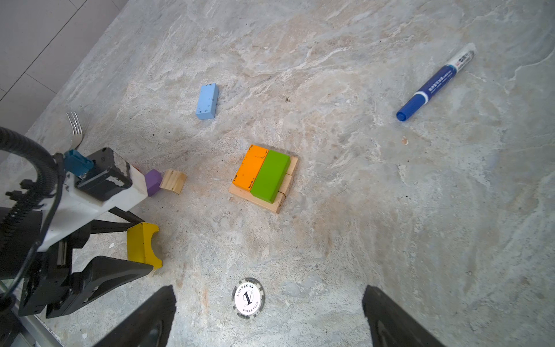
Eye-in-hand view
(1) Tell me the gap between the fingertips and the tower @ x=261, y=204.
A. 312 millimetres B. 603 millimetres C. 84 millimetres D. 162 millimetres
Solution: D
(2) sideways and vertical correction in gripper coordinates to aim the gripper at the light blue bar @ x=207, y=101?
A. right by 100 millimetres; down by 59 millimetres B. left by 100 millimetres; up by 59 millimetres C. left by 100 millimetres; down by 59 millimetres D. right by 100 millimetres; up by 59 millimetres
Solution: B
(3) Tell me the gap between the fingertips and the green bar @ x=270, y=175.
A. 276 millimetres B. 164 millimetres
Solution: B
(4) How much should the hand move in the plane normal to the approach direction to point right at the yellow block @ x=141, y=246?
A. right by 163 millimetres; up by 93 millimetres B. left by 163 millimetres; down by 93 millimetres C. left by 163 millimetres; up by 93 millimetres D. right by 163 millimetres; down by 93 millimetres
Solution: B
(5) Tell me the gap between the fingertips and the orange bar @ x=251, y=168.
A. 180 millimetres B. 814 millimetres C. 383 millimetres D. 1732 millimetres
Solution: A
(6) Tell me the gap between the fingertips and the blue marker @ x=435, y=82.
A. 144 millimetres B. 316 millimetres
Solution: B
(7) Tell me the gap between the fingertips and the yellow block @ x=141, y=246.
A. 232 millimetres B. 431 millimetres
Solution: A
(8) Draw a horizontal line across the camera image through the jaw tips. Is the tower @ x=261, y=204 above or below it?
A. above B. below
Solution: A
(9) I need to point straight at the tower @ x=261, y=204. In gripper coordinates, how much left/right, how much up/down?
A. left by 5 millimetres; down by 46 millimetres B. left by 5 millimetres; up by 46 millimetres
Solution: A
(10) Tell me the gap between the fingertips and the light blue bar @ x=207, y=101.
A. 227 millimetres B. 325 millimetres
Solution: B
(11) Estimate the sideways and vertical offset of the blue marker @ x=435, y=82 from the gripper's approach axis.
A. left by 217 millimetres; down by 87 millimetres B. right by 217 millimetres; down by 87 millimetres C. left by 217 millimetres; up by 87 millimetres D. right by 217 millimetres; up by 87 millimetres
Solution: D
